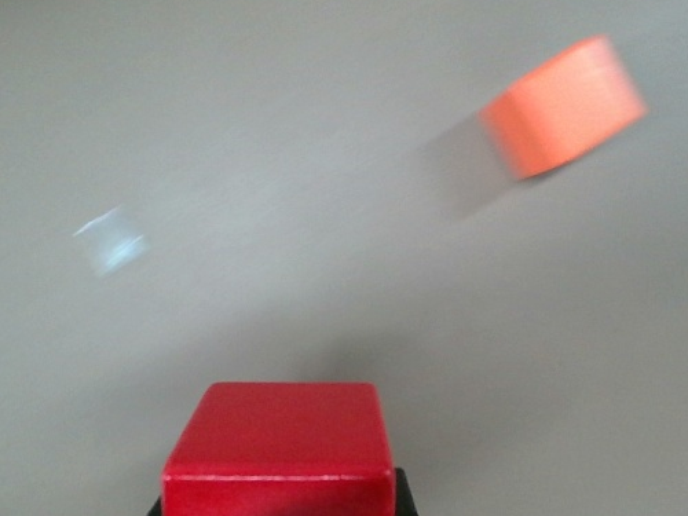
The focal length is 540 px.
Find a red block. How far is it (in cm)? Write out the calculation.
Position in the image: (278, 497)
Edges: (163, 500), (394, 500)
Apparent span = 394 - 163 = 231 px
True span ≈ 5.1 cm
Distance = focal length * true span / apparent span = 540 * 5.1 / 231 = 11.9 cm
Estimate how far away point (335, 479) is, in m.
0.114
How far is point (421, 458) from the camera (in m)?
0.327
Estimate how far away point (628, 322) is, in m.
0.338
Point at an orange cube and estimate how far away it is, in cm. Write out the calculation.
Position in the image: (568, 105)
Edges: (537, 67), (588, 150)
Apparent span = sqrt((588 - 537)^2 + (150 - 67)^2) = 97 px
True span ≈ 5.2 cm
Distance = focal length * true span / apparent span = 540 * 5.2 / 97 = 28.9 cm
